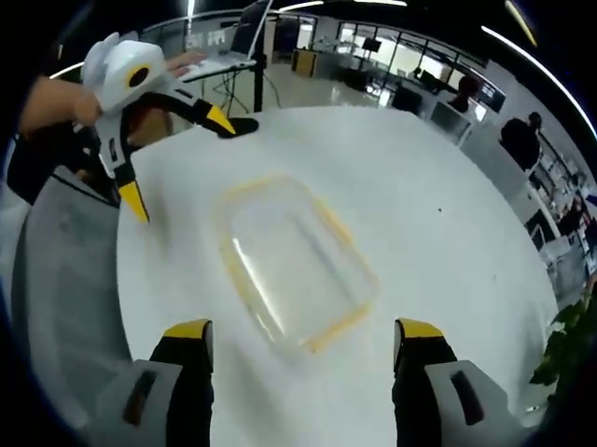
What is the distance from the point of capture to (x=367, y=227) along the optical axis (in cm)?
29.1

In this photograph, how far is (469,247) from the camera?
0.984ft

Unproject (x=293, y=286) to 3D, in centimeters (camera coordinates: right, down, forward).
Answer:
(-0.9, 6.8, 22.6)

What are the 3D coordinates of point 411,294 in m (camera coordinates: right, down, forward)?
(0.155, 0.092, 0.234)

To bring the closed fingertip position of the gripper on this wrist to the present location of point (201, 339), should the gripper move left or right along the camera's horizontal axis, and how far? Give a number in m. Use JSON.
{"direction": "left", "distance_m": 0.059}

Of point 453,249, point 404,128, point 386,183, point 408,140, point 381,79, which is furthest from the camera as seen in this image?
point 381,79

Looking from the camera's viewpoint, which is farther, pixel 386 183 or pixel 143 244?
pixel 386 183

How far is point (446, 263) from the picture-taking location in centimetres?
27.1

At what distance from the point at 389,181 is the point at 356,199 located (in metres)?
0.111

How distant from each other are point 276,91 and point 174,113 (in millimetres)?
3382

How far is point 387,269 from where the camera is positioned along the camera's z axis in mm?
253

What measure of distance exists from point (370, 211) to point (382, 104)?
4096 millimetres

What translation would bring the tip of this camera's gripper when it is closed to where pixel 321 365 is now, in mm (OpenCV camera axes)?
(11, 93, 48)

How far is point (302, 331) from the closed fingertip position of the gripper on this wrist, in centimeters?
9.1

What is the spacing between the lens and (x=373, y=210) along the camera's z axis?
31.4 centimetres

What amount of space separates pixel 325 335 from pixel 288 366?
54 millimetres

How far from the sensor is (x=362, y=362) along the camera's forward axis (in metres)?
0.180

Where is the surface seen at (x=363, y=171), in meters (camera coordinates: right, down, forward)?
(0.126, -0.115, 0.374)

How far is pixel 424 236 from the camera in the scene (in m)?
0.298

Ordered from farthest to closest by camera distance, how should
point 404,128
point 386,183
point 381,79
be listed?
point 381,79 > point 404,128 > point 386,183

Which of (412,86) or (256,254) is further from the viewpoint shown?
(412,86)

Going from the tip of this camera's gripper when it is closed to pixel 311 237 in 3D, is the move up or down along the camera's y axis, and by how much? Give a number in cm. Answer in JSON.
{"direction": "up", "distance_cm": 4.4}

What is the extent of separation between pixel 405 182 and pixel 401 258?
0.201 metres

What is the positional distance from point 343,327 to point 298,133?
415 mm

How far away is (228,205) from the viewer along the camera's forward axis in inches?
11.15

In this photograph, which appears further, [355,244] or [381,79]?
[381,79]

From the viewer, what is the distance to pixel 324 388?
6.30 inches
